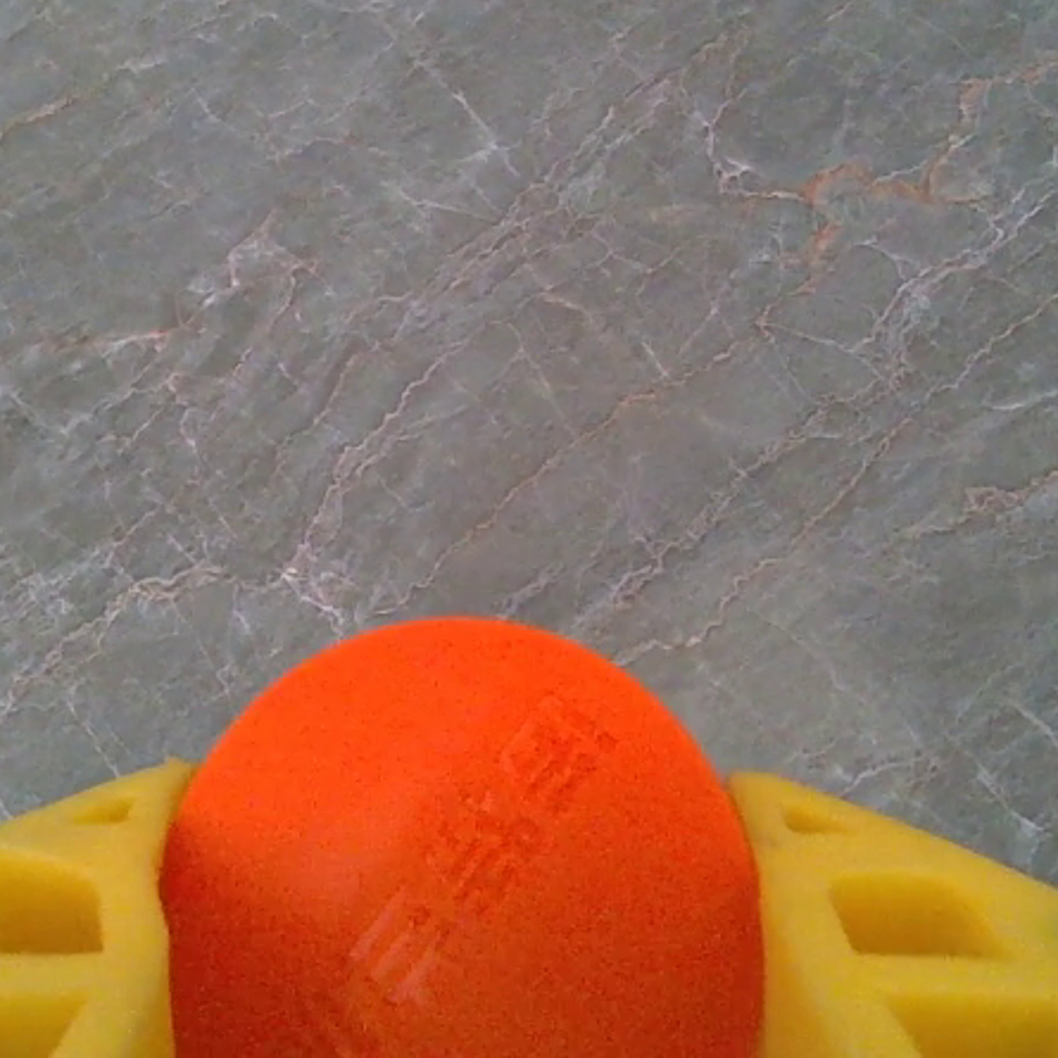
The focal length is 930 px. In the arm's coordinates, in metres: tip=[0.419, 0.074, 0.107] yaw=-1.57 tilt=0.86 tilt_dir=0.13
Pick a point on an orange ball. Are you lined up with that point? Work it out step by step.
Orange ball: pixel (460, 833)
Spot straight below the gripper: (486, 829)
Gap right in the image ≈ 0.002 m
Gap up in the image ≈ -0.002 m
Image right, in the arm's axes = (cos(yaw), sin(yaw)) = (cos(-1.57), sin(-1.57)) = (0.001, -1.000)
Image up, in the arm's axes = (-sin(yaw), cos(yaw)) = (1.000, 0.001)
Move = gap right * image right + gap up * image up = 0.002 * (0.001, -1.000) + (-0.002) * (1.000, 0.001) = (-0.002, -0.002) m
New position = tip + move = (0.419, 0.074) + (-0.002, -0.002) = (0.417, 0.072) m
Distance to move = sqrt((-0.002)^2 + (-0.002)^2) = 0.003 m
Lined up (within 0.02 m)? 0.003 < 0.02, so yes
